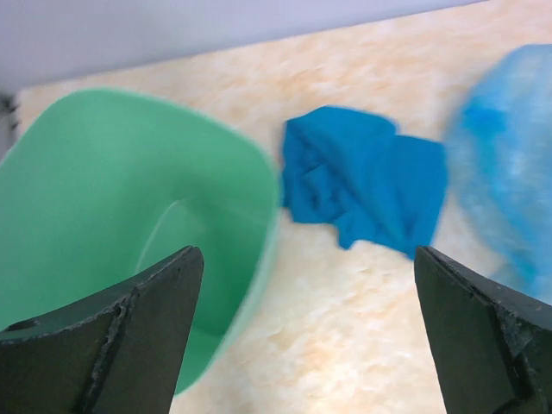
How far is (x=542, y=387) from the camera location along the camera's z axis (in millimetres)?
63

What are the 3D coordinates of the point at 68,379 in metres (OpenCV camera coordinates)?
(-0.038, 0.031, 0.071)

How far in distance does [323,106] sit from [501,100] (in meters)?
0.25

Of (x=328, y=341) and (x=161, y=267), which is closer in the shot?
(x=161, y=267)

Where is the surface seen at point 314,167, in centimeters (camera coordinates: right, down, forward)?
(5.3, -5.3, 50.7)

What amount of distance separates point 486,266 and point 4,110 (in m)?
0.78

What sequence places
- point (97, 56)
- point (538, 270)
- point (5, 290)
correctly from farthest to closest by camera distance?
point (97, 56), point (538, 270), point (5, 290)

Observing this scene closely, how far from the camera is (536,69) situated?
0.47 meters

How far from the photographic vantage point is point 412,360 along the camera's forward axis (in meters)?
0.48

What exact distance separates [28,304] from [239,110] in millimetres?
379

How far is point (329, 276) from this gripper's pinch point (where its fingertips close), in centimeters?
38.1

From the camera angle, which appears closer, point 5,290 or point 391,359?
point 5,290

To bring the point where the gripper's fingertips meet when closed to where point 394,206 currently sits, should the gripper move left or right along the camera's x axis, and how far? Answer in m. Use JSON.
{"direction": "right", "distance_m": 0.139}

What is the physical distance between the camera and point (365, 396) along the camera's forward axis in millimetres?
476

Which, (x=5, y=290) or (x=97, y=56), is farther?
(x=97, y=56)

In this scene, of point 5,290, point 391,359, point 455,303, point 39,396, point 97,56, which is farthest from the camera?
point 97,56

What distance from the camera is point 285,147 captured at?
540 mm

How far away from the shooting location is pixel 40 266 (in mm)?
353

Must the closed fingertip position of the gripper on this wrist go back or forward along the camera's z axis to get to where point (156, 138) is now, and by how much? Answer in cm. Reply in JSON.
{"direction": "forward", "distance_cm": 23.6}

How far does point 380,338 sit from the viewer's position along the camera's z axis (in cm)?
49.2

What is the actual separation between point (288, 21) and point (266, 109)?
148mm

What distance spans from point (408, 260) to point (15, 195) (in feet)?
1.49

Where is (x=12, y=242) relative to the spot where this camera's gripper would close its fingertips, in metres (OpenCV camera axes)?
(-0.231, 0.011, 0.179)

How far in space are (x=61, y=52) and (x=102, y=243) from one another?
0.32 meters

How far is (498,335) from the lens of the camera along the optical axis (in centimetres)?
7.9

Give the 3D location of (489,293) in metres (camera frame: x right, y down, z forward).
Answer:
(0.058, 0.023, 0.096)

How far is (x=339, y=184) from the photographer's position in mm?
501
